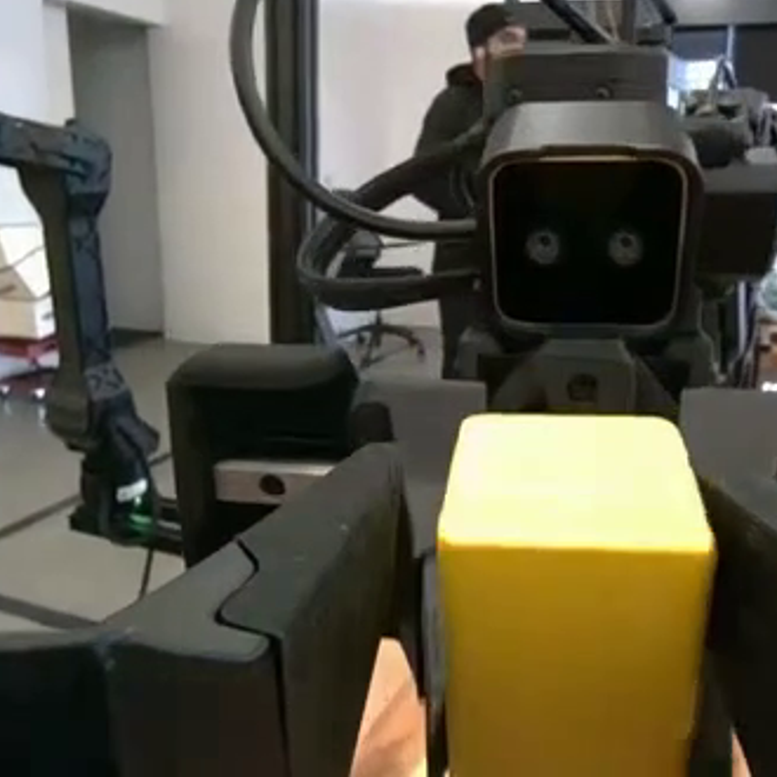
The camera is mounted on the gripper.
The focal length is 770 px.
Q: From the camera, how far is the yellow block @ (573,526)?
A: about 8.4 centimetres
